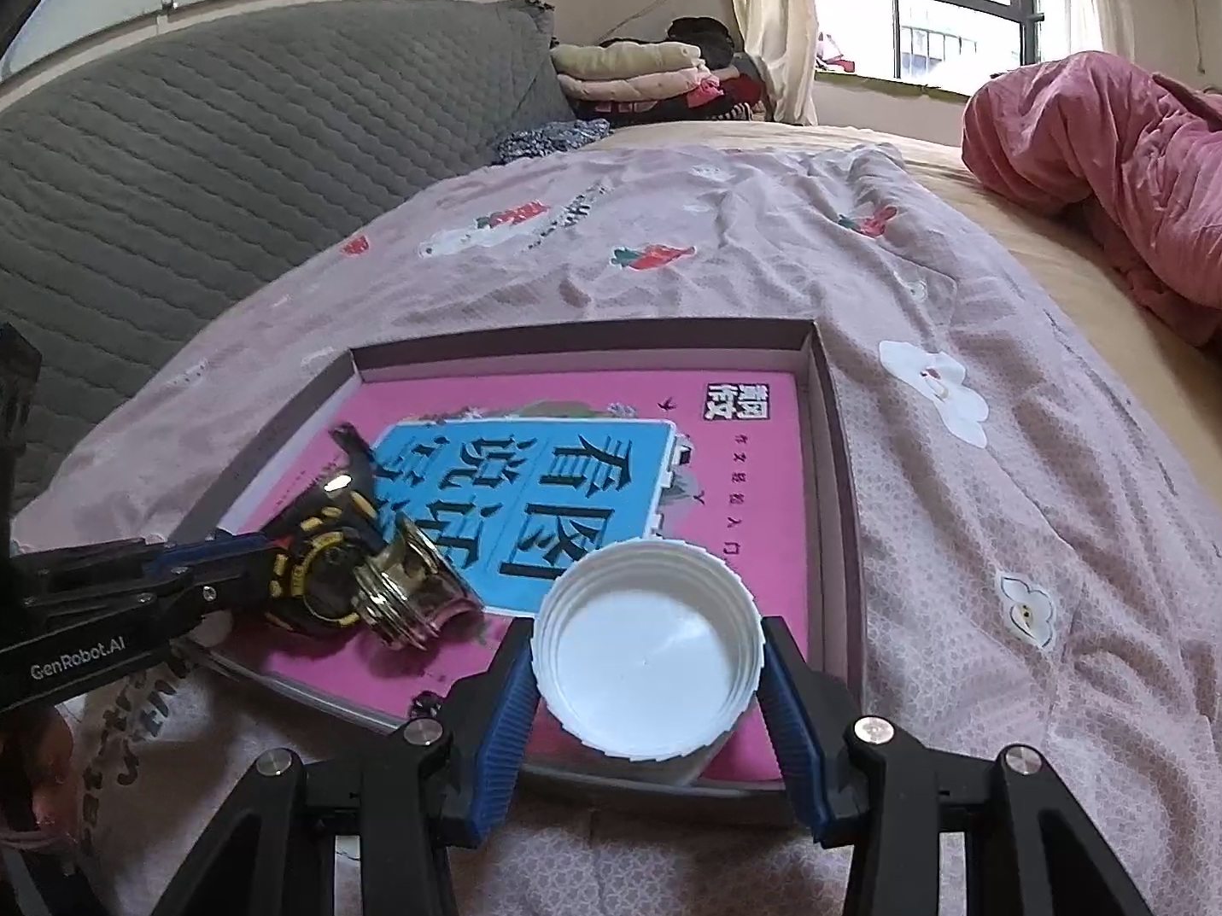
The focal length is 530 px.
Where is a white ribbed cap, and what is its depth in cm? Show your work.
Position in the image: (647, 648)
Endpoints: (533, 655), (762, 645)
Apparent size = sqrt((762 - 533)**2 + (655 - 645)**2) = 229 px
Real size ~ 4.9 cm
Distance = focal length * real size / apparent size = 530 * 4.9 / 229 = 11.3 cm
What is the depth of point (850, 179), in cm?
56.3
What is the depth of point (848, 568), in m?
0.142
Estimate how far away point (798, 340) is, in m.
0.258
